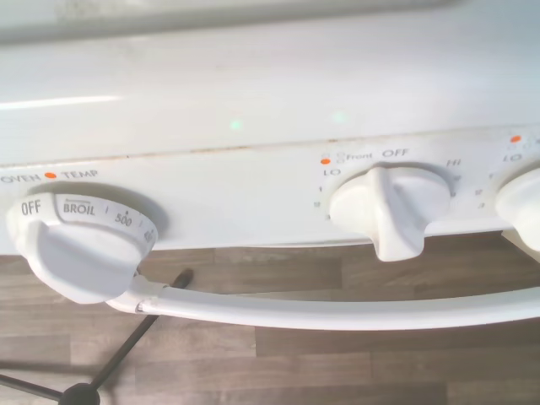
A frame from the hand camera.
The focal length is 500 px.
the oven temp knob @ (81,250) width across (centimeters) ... 3.9
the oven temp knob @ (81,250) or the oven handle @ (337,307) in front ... oven temp knob
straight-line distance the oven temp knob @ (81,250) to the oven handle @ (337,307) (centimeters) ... 16.0
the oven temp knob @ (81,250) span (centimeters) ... 5.7
